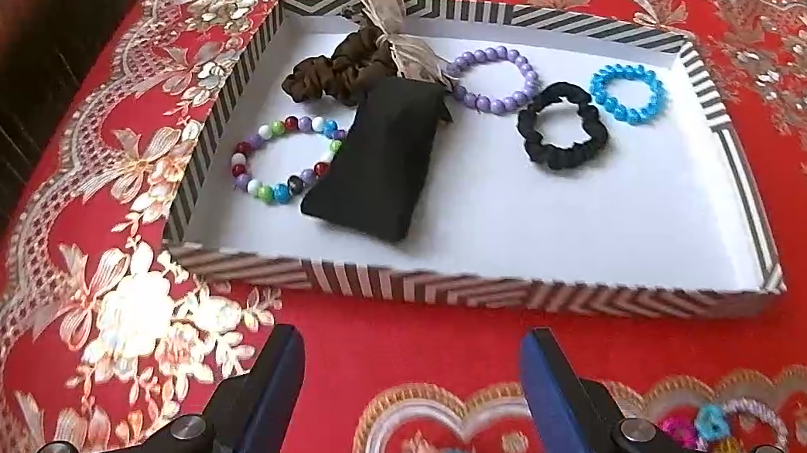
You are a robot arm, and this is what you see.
Someone directly in front of the camera, looking back at it, wants to face the black scrunchie located at (x=552, y=157). Should they turn right or left? left
The arm nudges the black pouch directly toward the black scrunchie located at (x=552, y=157). In which image direction does the black pouch move, right or left? right
Ranked by vertical place in the image, with rank 1 nearest the top edge, which of the black pouch or the brown scrunchie located at (x=362, y=59) has the higher-numbered rank? the black pouch
